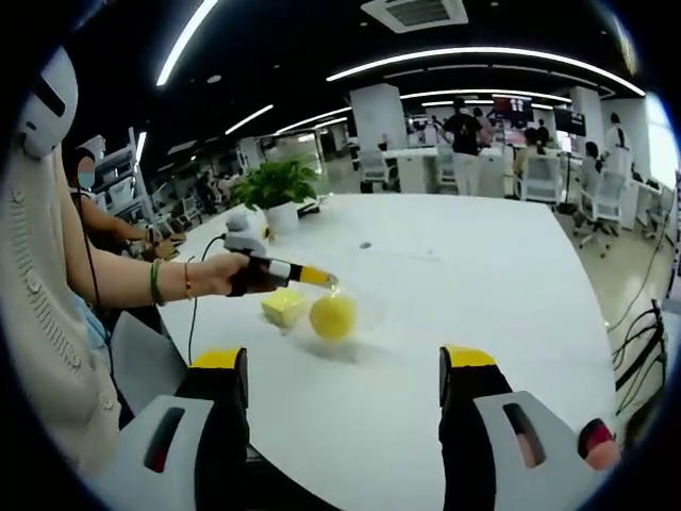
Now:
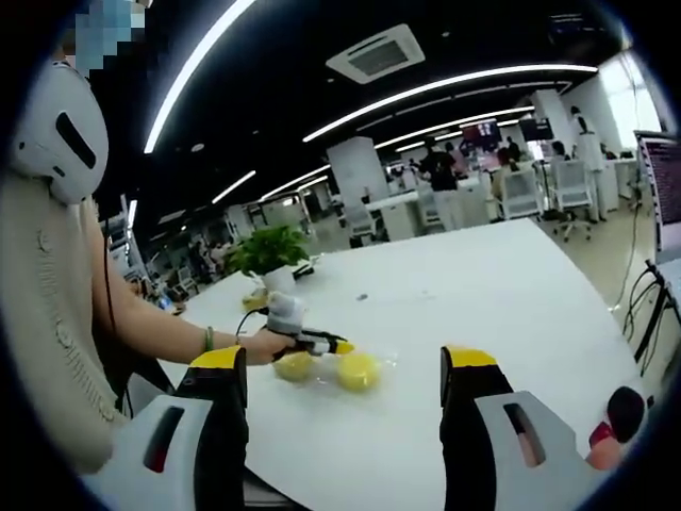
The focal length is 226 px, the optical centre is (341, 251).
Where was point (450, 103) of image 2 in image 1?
[486, 71]
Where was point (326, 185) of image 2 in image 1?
[344, 127]
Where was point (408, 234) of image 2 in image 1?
[420, 189]
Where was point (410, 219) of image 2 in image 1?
[425, 174]
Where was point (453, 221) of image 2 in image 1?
[468, 187]
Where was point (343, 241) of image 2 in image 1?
[353, 183]
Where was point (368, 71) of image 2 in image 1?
[406, 22]
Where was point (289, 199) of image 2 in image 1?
[305, 136]
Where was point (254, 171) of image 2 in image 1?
[272, 105]
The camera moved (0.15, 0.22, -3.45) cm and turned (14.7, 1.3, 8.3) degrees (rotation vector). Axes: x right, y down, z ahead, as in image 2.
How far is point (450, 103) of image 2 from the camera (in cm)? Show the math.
Same point in image 1: (486, 71)
Lens distortion: too large to triangulate
Depth by eye ~ 424.9 cm
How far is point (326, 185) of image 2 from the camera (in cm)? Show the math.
Same point in image 1: (344, 127)
Lens distortion: too large to triangulate
Depth by eye ~ 556.7 cm
